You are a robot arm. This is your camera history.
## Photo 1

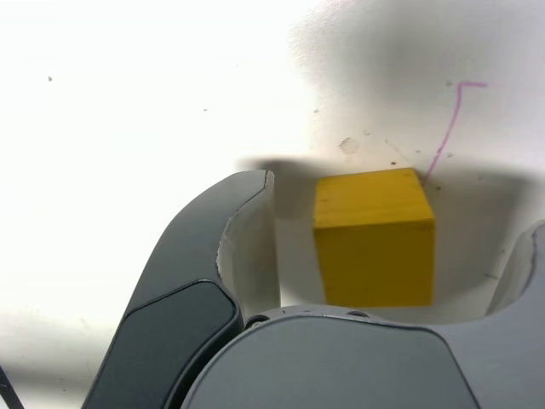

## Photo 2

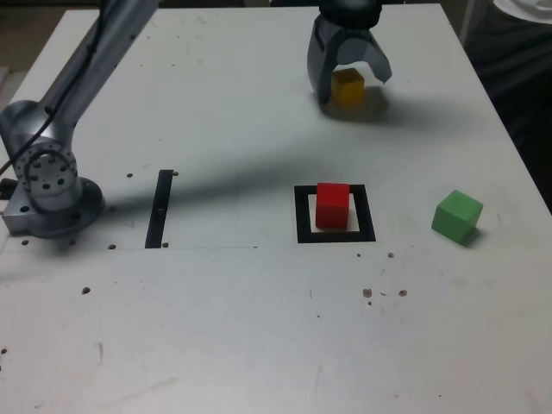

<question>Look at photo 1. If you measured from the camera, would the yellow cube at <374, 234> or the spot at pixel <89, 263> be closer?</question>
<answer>The yellow cube at <374, 234> is in front.</answer>
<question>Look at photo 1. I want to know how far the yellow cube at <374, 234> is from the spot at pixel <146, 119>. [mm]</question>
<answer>approx 109 millimeters</answer>
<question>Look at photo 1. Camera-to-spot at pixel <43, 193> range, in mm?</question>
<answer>Maybe 182 millimeters.</answer>
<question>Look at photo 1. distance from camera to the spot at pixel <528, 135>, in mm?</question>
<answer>125 millimeters.</answer>
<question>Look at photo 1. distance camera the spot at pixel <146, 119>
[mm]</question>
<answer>About 148 millimeters.</answer>
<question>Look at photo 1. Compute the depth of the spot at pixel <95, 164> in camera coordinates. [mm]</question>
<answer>Roughly 166 millimeters.</answer>
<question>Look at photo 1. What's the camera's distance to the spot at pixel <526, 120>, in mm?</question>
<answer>Maybe 122 millimeters.</answer>
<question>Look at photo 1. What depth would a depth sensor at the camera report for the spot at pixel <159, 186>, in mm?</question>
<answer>166 millimeters or so.</answer>
